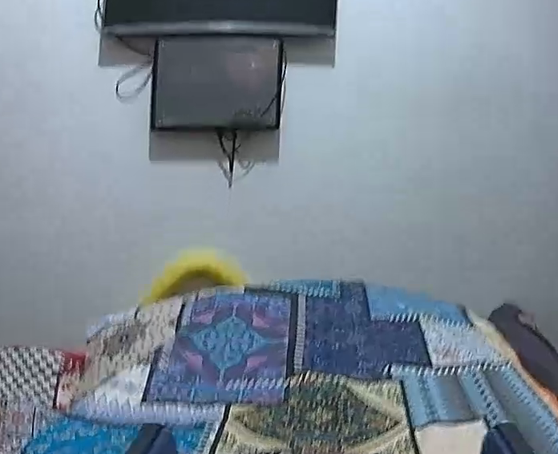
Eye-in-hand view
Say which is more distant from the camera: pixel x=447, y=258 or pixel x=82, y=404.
pixel x=447, y=258
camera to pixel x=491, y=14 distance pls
1.57 meters
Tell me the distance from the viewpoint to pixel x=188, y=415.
0.60 meters
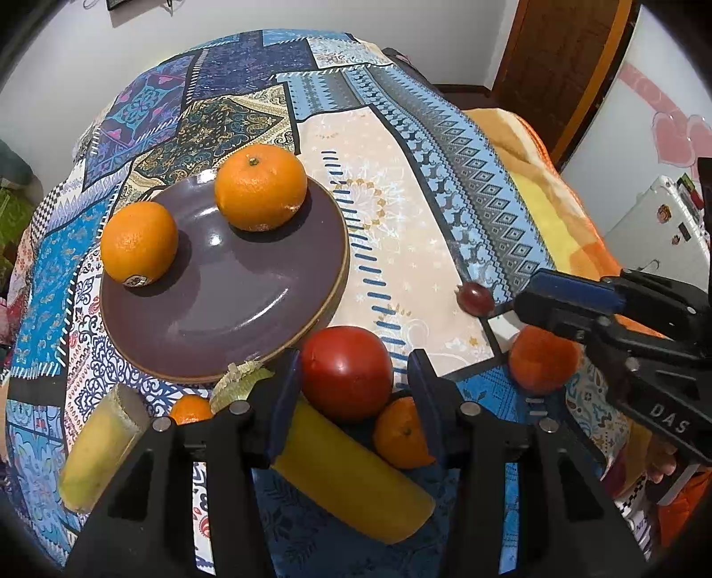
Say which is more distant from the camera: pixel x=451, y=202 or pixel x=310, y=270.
pixel x=451, y=202
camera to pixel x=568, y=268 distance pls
0.18 meters
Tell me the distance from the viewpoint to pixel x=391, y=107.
0.26 meters
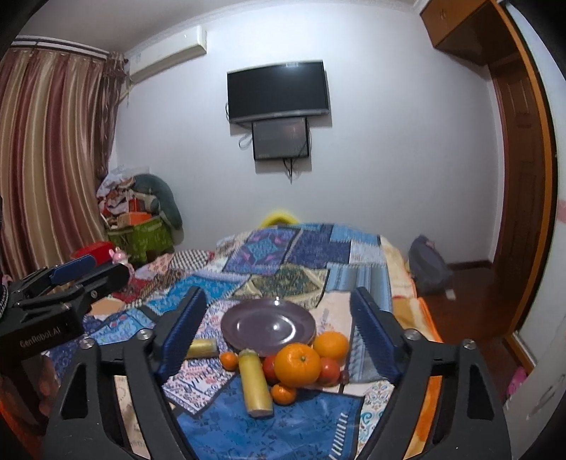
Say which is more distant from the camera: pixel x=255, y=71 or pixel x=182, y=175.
pixel x=182, y=175
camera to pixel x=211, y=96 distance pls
1.44 meters
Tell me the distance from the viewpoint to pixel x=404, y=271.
0.68 meters
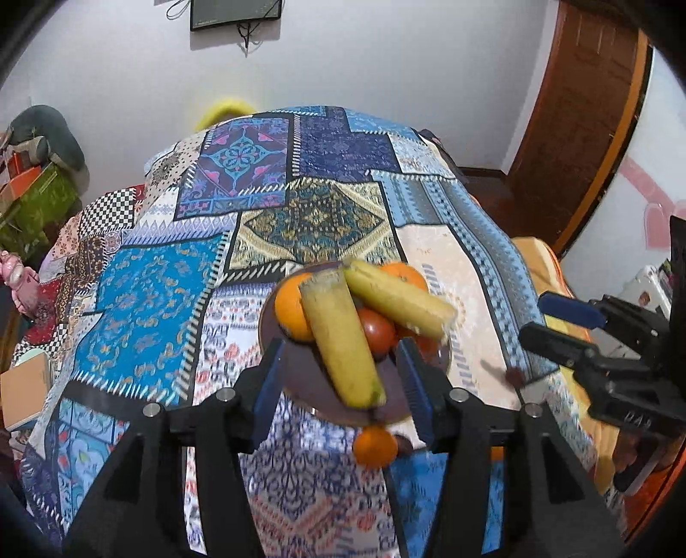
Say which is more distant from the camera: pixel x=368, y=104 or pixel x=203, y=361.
pixel x=368, y=104
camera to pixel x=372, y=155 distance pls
0.48 meters
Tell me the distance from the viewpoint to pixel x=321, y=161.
0.45 meters
